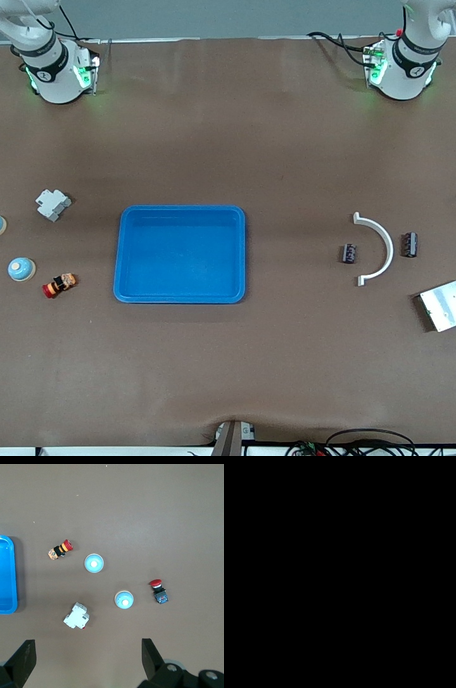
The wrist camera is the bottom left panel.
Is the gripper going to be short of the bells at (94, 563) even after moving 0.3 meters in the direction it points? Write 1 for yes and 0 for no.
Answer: 1
